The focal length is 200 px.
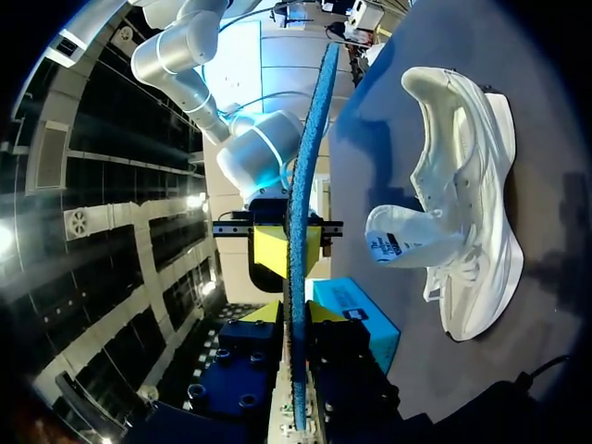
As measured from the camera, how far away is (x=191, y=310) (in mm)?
5623

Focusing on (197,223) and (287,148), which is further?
(197,223)

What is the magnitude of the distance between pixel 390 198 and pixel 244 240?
2.146 meters

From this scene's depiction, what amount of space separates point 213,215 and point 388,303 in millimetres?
2216

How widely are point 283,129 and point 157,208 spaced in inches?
225.46

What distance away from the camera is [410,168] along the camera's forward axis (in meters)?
0.306

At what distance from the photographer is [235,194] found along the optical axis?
216.3cm

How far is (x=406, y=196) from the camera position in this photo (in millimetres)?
329

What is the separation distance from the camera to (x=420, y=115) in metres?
0.242

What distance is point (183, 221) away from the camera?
5.731 m

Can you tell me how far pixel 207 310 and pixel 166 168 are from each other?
5.360 meters

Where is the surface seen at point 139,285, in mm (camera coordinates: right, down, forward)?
(-3860, 1460, 3568)

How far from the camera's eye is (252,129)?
0.329m

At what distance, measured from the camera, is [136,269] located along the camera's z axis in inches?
141.19

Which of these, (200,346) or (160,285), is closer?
(160,285)

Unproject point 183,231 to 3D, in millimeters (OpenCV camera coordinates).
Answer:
(-3648, 166, 5715)

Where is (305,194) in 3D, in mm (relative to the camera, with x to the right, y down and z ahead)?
(4, -13, 76)

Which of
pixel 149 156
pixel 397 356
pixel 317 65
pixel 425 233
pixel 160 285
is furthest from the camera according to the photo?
pixel 160 285

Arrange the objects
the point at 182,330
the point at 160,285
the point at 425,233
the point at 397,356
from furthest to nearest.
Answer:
the point at 182,330
the point at 160,285
the point at 397,356
the point at 425,233

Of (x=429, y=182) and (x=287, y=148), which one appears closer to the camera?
(x=429, y=182)

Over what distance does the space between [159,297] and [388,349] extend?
19.136ft

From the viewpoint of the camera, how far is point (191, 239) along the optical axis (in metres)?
6.036

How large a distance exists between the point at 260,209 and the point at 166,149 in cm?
621.6
